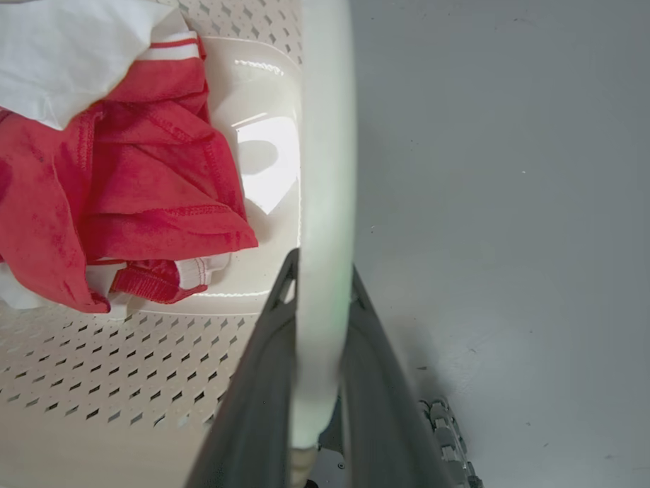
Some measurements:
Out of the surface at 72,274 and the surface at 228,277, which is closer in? surface at 72,274
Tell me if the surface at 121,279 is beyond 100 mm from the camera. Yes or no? Yes
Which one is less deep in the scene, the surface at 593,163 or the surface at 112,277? surface at 112,277
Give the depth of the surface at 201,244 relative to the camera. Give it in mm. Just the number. 231
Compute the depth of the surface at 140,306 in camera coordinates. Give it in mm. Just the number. 260
